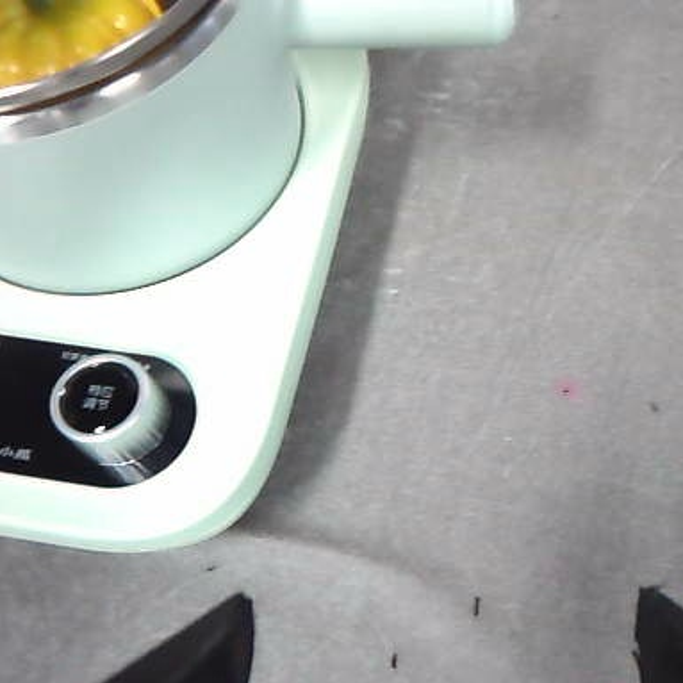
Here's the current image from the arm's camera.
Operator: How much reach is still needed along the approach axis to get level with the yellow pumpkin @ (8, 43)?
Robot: 0.214 metres
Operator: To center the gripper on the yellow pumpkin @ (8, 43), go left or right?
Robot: Left
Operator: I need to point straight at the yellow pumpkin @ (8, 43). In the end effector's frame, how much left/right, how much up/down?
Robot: 0.155 metres to the left, then 0.095 metres up
